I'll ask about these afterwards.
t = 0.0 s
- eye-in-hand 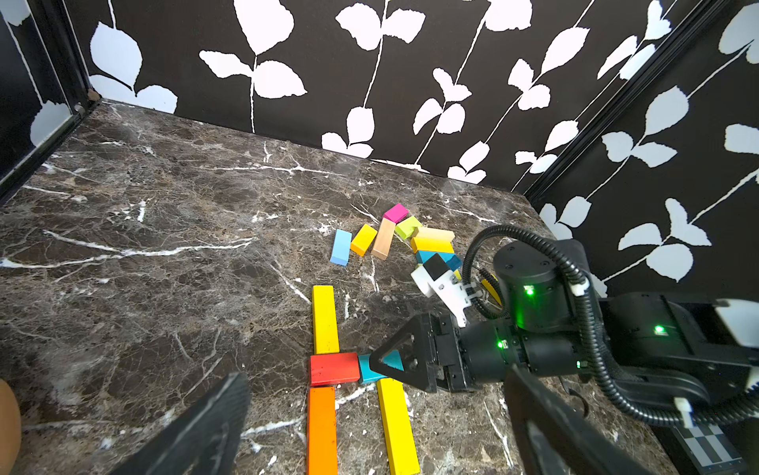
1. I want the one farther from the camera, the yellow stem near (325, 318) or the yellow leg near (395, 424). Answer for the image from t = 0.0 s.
The yellow stem, by depth.
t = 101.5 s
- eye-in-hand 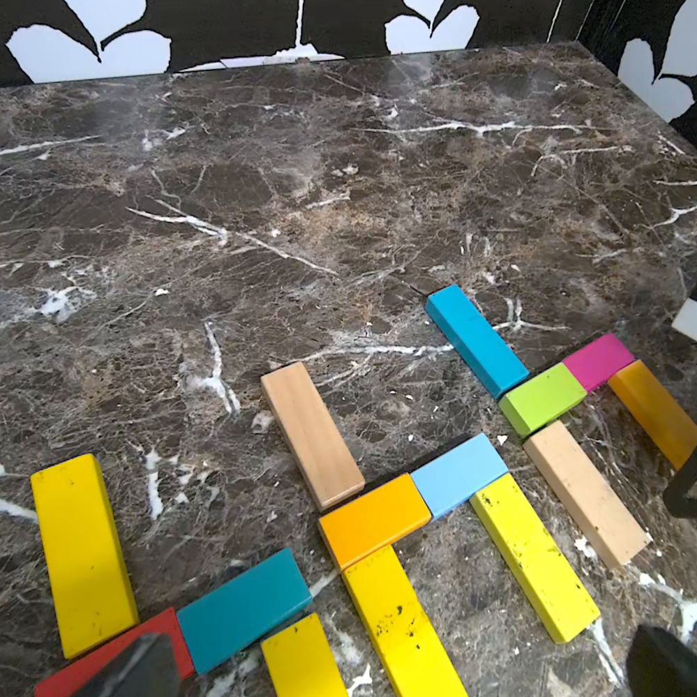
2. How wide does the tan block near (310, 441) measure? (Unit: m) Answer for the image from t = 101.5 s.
Somewhere near 0.030 meters.
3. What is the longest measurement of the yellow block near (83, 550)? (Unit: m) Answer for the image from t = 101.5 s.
Best guess, 0.090 meters.
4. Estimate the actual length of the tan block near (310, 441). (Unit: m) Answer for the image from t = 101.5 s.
It measures roughly 0.091 meters.
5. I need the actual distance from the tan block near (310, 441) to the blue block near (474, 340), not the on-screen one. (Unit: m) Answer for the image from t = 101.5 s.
0.141 meters or so.
